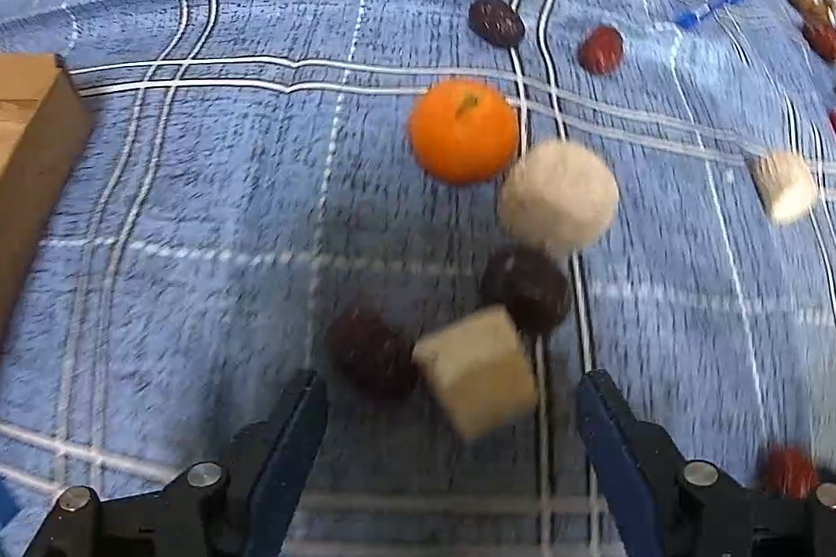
* **the orange width, estimated (inches):** 1.4
* **farthest of the tan block and the blue checked tablecloth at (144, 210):** blue checked tablecloth
* **measured depth of the orange (inches):** 5.6
